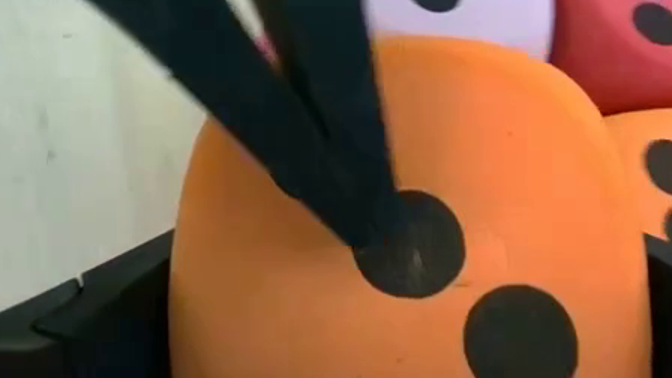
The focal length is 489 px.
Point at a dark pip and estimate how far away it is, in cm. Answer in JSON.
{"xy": [428, 260], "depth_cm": 7.6}
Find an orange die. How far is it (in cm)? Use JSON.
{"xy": [480, 171], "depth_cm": 7.8}
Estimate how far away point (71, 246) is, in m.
0.18
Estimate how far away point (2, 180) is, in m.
0.19
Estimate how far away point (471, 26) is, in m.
0.14
